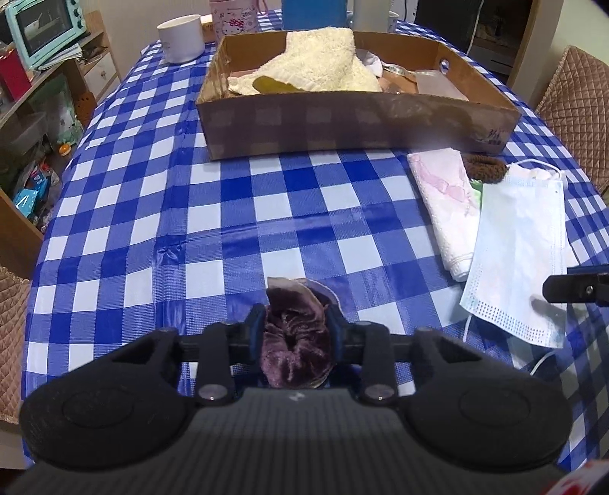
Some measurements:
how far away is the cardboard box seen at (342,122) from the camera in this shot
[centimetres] ~23.1 centimetres.
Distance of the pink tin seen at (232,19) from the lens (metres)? ~0.371 metres.
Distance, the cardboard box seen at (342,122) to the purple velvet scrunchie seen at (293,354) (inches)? ~7.6 inches.
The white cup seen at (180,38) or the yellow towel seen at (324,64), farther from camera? The white cup.
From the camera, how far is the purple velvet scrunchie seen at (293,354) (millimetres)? ~130 millimetres.
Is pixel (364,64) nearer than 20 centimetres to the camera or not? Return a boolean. False
